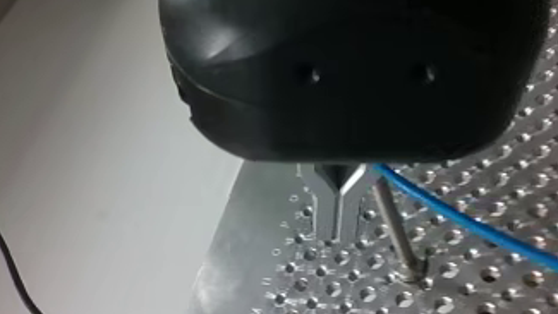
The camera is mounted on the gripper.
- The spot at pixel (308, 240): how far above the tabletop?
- About 0mm.
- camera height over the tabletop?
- About 249mm.
